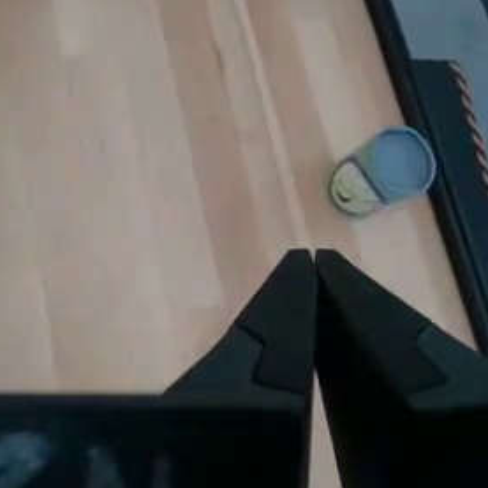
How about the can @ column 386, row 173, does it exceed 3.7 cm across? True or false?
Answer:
true
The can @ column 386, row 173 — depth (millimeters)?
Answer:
around 483 mm
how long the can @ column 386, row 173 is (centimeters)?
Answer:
around 9.8 cm
